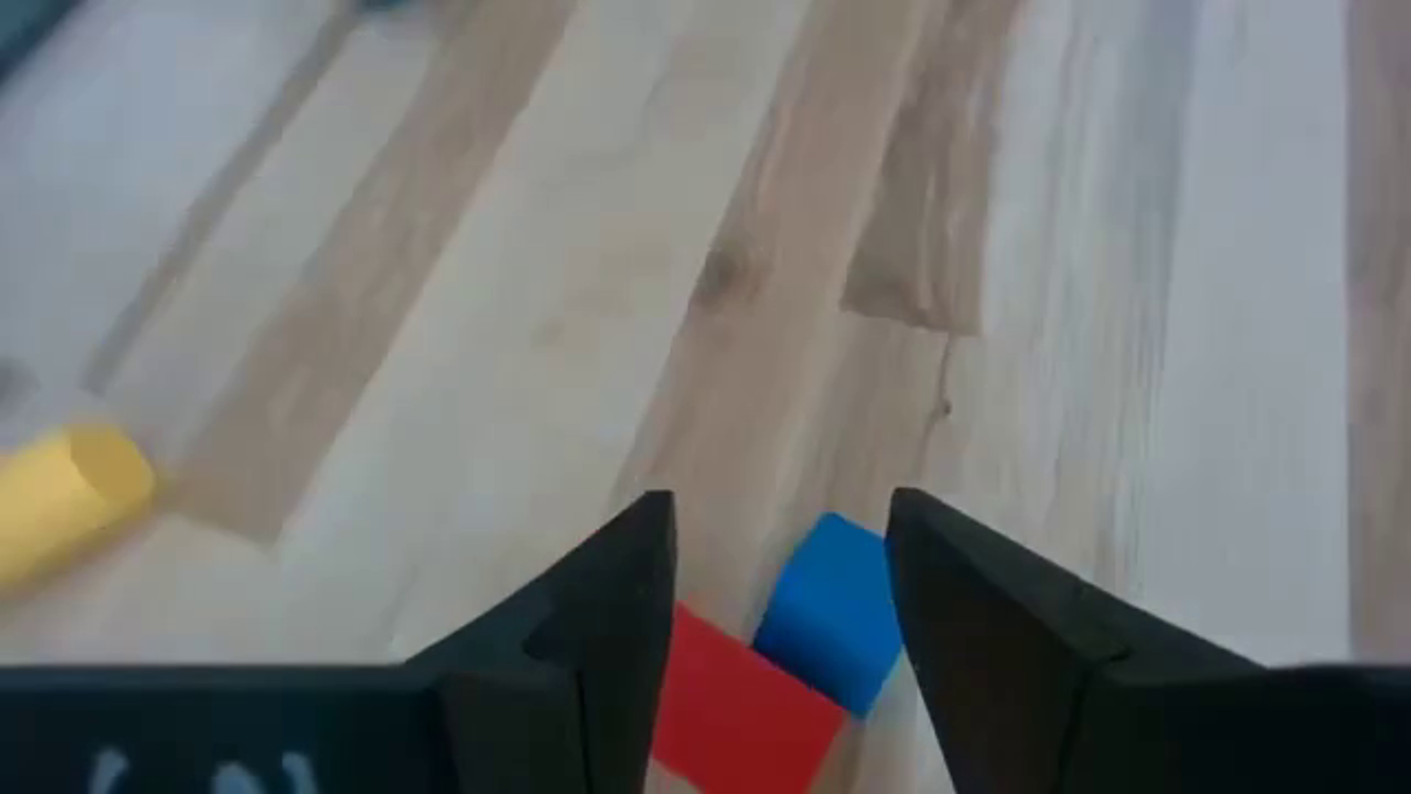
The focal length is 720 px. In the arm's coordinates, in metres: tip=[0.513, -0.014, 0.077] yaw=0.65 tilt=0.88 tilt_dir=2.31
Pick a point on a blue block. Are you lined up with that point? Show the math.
Blue block: pixel (830, 631)
Going straight down, the gripper lands at: (792, 615)
Gap right in the image ≈ 0.008 m
Gap up in the image ≈ -0.004 m
Image right, in the arm's axes = (cos(yaw), sin(yaw)) = (cos(0.65), sin(0.65)) = (0.796, 0.605)
Image up, in the arm's axes = (-sin(yaw), cos(yaw)) = (-0.605, 0.796)
Move = gap right × image right + gap up × image up = 0.008 × (0.796, 0.605) + (-0.004) × (-0.605, 0.796) = (0.009, 0.002) m
New position = tip + move = (0.513, -0.014) + (0.009, 0.002) = (0.522, -0.012) m
Length of the move = √(0.009² + 0.002²) = 0.009 m
Lined up (within 0.02 m)? 0.009 < 0.02, so yes
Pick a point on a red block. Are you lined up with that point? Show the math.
Red block: pixel (746, 726)
Going straight down, the gripper lands at: (792, 615)
Gap right in the image ≈ -0.011 m
Gap up in the image ≈ -0.023 m
Image right, in the arm's axes = (cos(yaw), sin(yaw)) = (cos(0.65), sin(0.65)) = (0.796, 0.605)
Image up, in the arm's axes = (-sin(yaw), cos(yaw)) = (-0.605, 0.796)
Move = gap right × image right + gap up × image up = -0.011 × (0.796, 0.605) + (-0.023) × (-0.605, 0.796) = (0.005, -0.025) m
New position = tip + move = (0.513, -0.014) + (0.005, -0.025) = (0.518, -0.039) m
Length of the move = √(0.005² + (-0.025)²) = 0.025 m
Lined up (within 0.02 m)? 0.025 ≥ 0.02, so no
